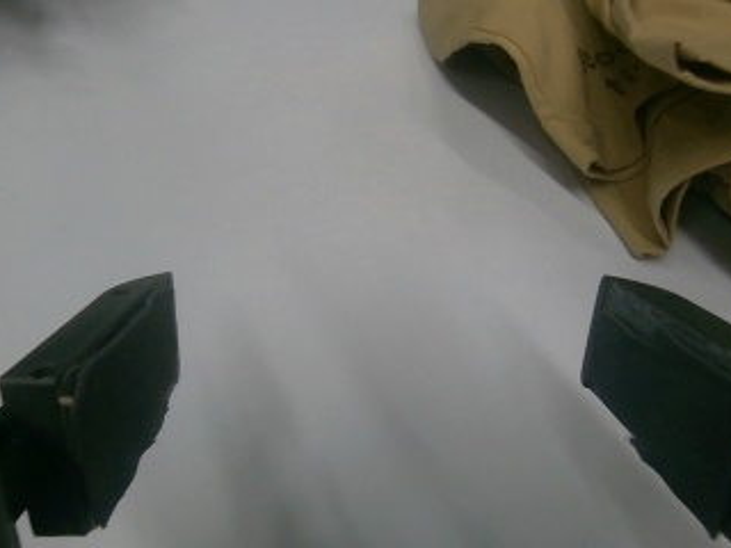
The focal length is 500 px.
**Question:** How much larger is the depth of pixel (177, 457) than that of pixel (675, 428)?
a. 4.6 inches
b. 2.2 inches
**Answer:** b

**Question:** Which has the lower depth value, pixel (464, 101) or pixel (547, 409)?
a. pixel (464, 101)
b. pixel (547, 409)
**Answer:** b

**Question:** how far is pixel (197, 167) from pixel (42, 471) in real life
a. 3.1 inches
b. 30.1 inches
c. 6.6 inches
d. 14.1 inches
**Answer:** c

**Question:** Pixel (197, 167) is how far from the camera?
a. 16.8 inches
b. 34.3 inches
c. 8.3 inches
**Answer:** c

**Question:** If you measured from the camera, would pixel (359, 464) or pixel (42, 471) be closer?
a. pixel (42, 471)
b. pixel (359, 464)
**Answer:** a

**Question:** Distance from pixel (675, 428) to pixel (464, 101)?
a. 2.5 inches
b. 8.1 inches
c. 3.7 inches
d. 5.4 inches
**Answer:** b

